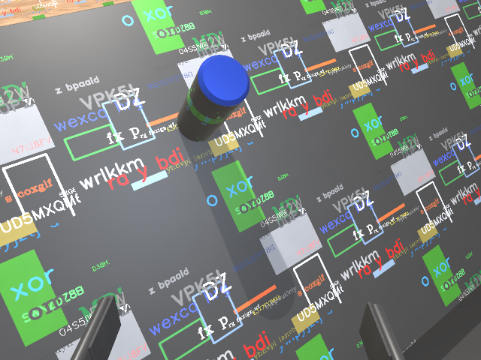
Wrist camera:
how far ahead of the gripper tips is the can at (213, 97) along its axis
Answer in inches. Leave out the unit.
8.7
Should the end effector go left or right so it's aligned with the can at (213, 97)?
left
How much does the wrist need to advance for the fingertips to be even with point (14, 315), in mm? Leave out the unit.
139
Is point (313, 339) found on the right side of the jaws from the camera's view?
Yes.
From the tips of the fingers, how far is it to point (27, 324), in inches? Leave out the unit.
12.6
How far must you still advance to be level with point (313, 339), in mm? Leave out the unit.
202
